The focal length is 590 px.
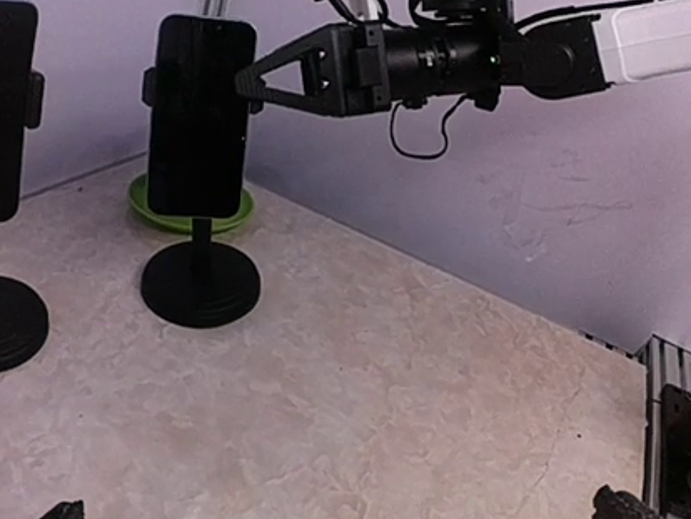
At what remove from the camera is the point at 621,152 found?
2.122 ft

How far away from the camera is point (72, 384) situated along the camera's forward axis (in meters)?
0.41

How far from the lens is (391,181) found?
0.79 metres

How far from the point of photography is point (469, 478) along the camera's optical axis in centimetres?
43.0

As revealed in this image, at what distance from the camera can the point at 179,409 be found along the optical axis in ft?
1.37

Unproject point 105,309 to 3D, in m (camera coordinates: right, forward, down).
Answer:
(-0.211, 0.491, 0.045)

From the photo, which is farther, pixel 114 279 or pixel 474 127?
pixel 474 127

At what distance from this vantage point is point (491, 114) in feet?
2.29

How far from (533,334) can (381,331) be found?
0.19 m

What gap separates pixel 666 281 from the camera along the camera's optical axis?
674 millimetres

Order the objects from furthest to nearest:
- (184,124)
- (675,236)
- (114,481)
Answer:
(675,236), (184,124), (114,481)

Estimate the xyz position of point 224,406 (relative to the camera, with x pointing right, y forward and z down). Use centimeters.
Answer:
(-9.2, 43.4, 11.2)

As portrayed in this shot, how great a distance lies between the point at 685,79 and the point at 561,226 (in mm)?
241

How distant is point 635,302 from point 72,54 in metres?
0.76

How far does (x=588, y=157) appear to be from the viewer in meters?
0.67

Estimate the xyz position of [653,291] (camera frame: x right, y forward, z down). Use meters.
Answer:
(0.394, 0.686, 0.042)

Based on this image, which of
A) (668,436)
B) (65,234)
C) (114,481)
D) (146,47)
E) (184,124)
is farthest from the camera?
(146,47)

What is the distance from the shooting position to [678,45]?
0.36 meters

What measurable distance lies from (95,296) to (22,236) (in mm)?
129

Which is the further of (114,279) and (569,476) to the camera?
(114,279)

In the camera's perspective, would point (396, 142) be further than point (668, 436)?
Yes

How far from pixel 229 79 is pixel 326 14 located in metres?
0.39

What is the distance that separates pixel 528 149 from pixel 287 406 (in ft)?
1.44
